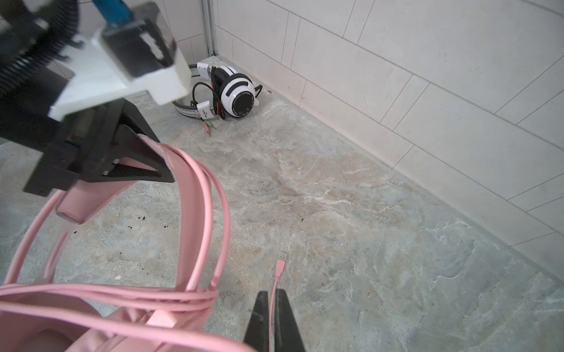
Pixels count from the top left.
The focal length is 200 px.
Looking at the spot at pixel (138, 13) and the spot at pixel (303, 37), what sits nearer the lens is the spot at pixel (138, 13).
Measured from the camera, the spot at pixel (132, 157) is 18 cm away.
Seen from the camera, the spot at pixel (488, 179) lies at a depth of 43 cm.
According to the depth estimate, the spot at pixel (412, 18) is 37 cm from the camera.
